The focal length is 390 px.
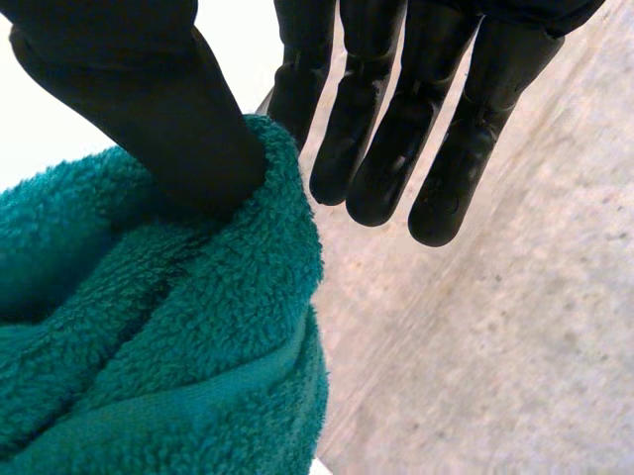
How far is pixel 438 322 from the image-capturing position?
0.65 meters

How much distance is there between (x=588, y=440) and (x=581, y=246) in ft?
0.90

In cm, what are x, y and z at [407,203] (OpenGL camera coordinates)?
(17.5, 5.8, -72.8)

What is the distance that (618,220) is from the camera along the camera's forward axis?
585mm

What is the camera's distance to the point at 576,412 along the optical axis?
1.790ft

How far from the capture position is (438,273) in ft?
2.20

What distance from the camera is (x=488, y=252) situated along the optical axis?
25.48 inches

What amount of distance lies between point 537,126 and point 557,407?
451 mm

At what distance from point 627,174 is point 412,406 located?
0.49 metres

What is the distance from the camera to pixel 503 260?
635mm

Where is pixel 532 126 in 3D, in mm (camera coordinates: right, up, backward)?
(379, 188, -671)

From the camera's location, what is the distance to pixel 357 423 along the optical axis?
658 mm

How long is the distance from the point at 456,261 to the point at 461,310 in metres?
0.08

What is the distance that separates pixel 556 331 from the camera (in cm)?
58.1
